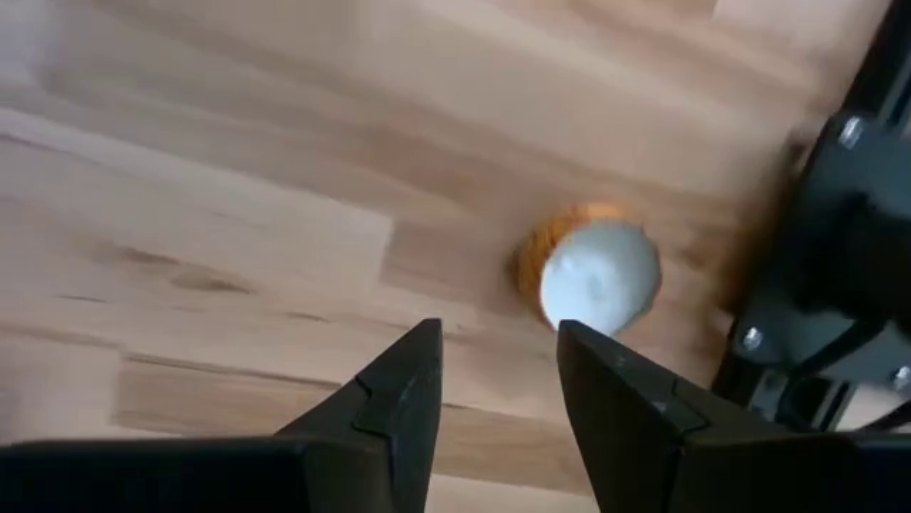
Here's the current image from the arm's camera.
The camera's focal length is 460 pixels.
**Is the robot's tool lined up with the orange candle bowl at (591, 271), allowing 1 inch of error?**
No

**With 7.5 inches more along my pointing direction, would I still be short of the orange candle bowl at (591, 271)?**
No

